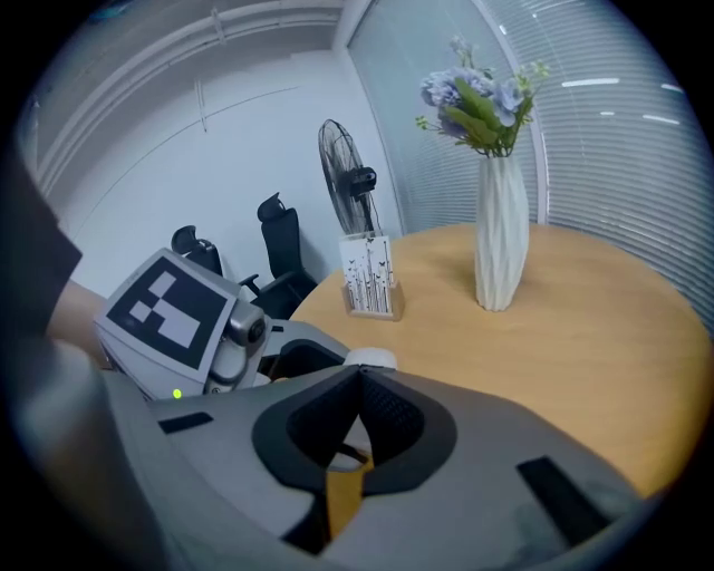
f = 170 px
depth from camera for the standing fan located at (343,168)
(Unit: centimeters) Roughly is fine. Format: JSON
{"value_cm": 88}
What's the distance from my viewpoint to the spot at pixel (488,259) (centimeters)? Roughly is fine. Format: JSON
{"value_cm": 19}
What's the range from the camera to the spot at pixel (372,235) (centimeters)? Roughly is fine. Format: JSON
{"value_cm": 25}
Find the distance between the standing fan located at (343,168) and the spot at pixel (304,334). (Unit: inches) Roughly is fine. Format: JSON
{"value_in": 40}
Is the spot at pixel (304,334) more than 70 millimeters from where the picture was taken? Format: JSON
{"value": true}
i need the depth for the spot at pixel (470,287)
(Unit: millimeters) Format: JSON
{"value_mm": 285}
